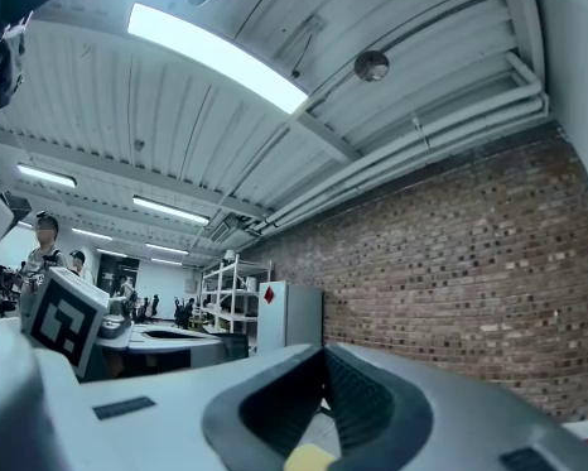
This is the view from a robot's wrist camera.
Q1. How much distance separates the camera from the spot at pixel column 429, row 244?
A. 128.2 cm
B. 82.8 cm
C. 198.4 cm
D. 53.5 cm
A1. A

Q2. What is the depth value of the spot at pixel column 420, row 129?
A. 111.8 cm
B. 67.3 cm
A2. A

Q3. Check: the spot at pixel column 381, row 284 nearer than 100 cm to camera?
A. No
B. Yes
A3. A

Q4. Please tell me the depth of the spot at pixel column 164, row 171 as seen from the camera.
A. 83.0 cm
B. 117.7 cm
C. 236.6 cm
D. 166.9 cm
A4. C

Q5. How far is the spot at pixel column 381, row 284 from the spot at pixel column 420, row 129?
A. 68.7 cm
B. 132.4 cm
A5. B

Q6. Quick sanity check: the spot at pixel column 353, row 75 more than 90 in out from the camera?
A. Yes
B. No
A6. B

